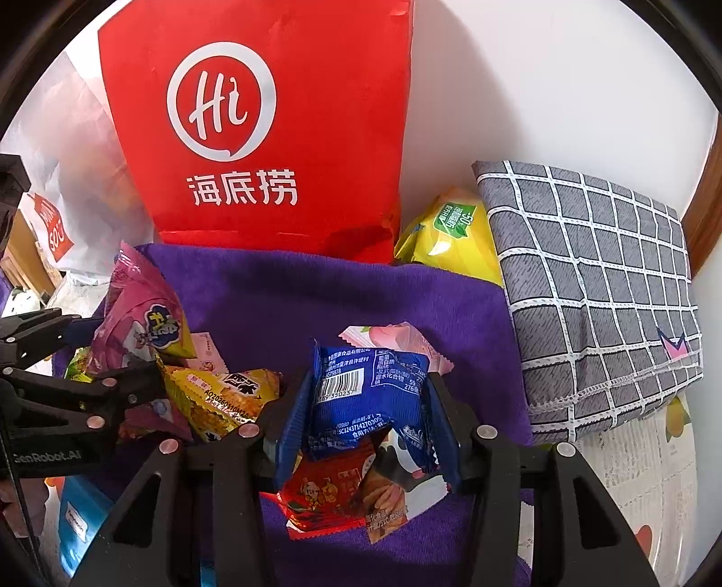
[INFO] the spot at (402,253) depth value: 8 inches.
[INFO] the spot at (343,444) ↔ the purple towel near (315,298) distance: 5 inches.
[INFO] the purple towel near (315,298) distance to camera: 8 inches.
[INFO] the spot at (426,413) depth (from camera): 4 inches.
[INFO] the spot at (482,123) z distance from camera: 8 inches.
